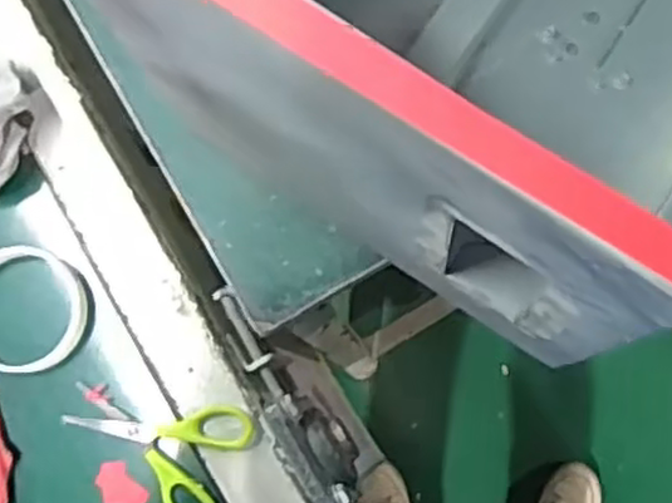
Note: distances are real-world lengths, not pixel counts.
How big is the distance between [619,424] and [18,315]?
3.049 ft

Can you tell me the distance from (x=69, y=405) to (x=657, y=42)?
18.80 inches

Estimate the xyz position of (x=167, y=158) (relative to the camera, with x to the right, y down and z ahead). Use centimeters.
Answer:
(-11.4, -6.3, 62.0)

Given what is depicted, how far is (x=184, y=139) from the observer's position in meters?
0.62

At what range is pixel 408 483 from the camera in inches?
49.99

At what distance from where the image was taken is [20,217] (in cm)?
63.1

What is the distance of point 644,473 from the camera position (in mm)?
1235

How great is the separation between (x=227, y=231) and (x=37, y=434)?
0.19m

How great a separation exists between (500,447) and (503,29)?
0.80 m

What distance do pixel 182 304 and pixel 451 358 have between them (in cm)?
78.2

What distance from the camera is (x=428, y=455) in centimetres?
128.8

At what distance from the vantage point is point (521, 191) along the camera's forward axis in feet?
0.92

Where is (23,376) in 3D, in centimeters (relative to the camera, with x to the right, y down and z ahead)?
(-20.8, 8.6, 60.1)

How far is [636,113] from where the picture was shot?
1.955ft

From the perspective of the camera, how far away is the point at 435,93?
28.3 cm

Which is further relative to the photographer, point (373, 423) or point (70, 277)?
point (373, 423)

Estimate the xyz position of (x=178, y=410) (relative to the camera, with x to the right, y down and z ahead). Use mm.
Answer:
(-102, 106, 578)

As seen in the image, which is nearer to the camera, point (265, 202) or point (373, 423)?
point (265, 202)

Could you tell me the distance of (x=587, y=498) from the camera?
119.2 cm

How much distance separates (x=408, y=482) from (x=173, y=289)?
78.0cm

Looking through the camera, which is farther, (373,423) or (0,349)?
(373,423)
